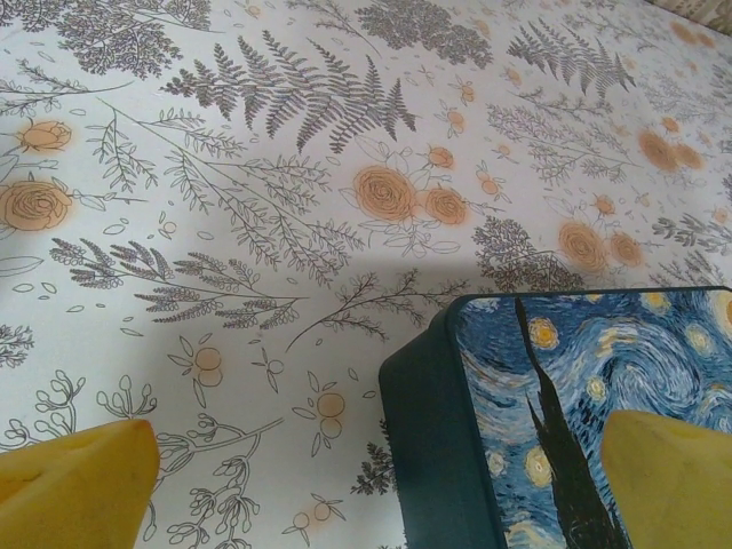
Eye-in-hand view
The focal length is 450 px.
Operator: left or right of the gripper, the floral table cover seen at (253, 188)?
Robot: left
Operator: If the end effector travels 3 in straight along where it's pointed, does it stop short of the floral table cover?
Robot: yes
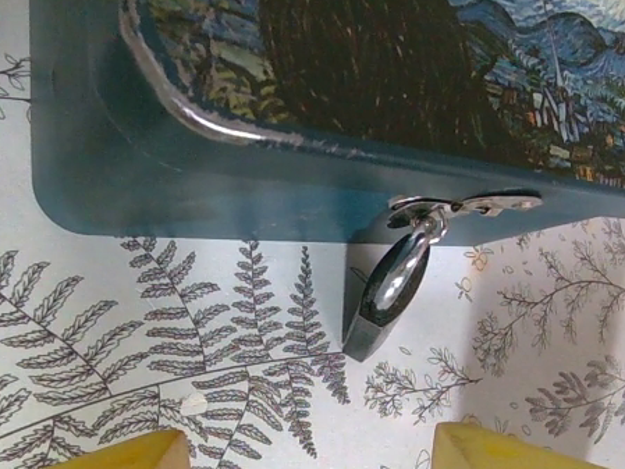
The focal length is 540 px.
Operator: left or right of the gripper, the metal hasp seen at (390, 288)?
Robot: right
Operator: If the end effector travels 0.98 in straight along where it's pointed, does it stop short of the metal hasp seen at (390, 288)?
Robot: yes
